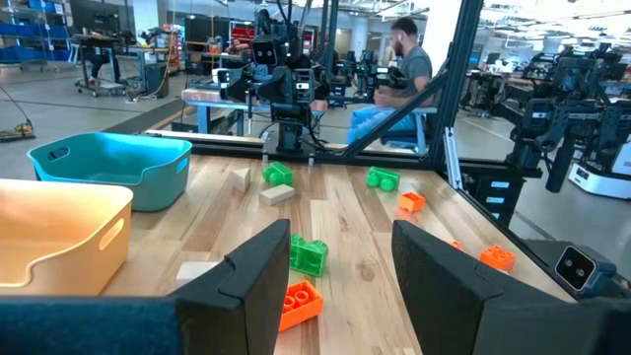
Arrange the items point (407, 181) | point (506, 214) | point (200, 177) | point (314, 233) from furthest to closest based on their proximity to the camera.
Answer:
point (506, 214)
point (407, 181)
point (200, 177)
point (314, 233)

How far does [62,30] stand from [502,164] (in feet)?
17.694

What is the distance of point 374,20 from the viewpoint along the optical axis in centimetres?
378.7

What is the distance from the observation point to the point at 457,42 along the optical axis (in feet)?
2.191

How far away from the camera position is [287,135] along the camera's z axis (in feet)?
2.442

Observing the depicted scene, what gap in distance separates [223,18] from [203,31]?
1.036 ft

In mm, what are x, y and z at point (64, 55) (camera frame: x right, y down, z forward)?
(-3475, -1711, 4332)

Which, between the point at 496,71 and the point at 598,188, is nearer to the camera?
the point at 598,188

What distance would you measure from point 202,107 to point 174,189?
143.8 centimetres

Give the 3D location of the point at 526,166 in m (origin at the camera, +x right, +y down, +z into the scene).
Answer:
(0.514, -0.035, 0.778)

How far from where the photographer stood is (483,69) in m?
4.151

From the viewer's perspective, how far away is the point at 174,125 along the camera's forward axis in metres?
2.540

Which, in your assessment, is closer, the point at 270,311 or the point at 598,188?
the point at 270,311

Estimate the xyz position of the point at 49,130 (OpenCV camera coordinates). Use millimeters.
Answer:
(-2546, -473, 2999)

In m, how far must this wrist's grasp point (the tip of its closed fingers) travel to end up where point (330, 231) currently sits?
0.375

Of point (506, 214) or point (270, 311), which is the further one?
point (506, 214)

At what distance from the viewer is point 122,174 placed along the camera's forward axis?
0.583 meters

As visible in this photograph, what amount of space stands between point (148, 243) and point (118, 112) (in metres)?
4.131

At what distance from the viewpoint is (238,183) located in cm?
58.8

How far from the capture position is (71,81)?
490.1 cm

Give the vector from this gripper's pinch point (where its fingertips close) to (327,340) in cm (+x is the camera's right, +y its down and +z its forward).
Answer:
(-0.1, 13.0, 18.6)

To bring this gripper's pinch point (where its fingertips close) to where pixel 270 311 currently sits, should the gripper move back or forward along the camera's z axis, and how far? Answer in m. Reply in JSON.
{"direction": "back", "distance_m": 0.032}

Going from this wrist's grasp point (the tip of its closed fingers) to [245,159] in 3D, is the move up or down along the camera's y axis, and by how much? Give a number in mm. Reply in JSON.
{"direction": "up", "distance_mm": 68}

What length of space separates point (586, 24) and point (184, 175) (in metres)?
4.774

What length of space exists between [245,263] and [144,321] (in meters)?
0.038

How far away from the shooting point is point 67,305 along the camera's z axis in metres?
0.035

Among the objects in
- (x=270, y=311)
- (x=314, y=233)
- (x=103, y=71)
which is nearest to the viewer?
(x=270, y=311)
